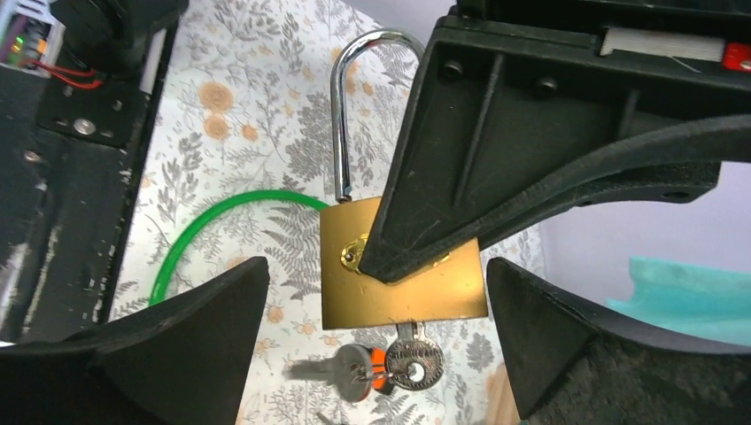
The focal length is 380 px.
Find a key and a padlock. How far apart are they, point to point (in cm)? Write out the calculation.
Key: at (413, 351), depth ~ 12.7 cm
Padlock: at (439, 294), depth ~ 12.7 cm
Offset across the image ~ 2.1 cm
Depth offset = 12.7 - 12.7 = 0.0 cm
Total distance = sqrt(offset across the image**2 + depth offset**2) = sqrt(2.1**2 + 0.0**2) = 2.1 cm
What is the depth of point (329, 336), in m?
0.461
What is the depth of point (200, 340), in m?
0.093
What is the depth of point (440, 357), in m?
0.126
